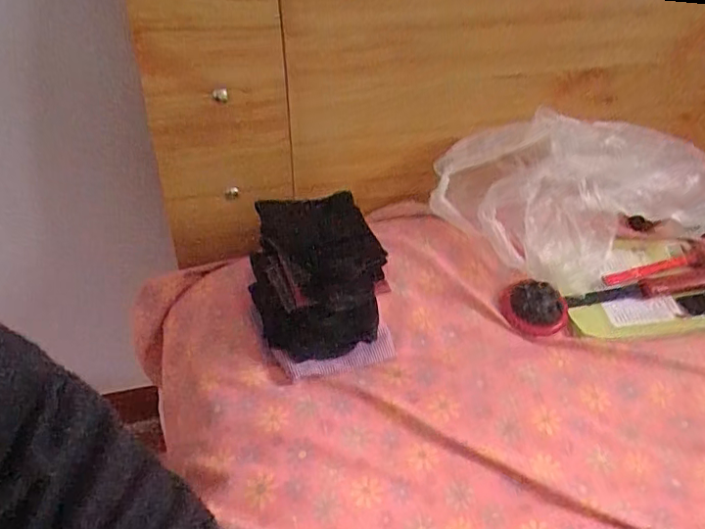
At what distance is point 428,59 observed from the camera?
1.662 ft

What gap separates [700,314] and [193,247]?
0.586 meters

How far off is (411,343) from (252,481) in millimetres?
214

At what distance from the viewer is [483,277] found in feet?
2.074

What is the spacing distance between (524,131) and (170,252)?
1.417 feet

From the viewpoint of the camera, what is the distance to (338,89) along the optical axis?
521 mm

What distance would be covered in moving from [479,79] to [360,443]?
372 mm

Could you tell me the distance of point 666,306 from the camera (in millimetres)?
635

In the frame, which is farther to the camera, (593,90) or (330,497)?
(593,90)

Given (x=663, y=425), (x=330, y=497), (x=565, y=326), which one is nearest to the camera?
(x=330, y=497)

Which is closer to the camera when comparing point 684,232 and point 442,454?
point 442,454

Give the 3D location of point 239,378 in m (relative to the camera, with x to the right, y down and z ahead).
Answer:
(-0.116, 0.117, 0.574)

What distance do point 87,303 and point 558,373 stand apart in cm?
54.8

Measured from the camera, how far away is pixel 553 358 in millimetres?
594

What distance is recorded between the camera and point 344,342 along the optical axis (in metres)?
0.571

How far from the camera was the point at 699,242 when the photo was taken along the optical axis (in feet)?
2.143

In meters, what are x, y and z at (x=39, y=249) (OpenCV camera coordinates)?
(-0.370, -0.018, 0.655)

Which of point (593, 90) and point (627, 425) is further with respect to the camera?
point (593, 90)

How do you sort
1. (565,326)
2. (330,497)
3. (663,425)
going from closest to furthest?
1. (330,497)
2. (663,425)
3. (565,326)

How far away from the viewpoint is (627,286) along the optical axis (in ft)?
2.109

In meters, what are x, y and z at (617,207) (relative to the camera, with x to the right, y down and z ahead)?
(0.299, -0.065, 0.640)

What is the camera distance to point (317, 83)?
49.3 centimetres

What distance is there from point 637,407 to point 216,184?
19.42 inches
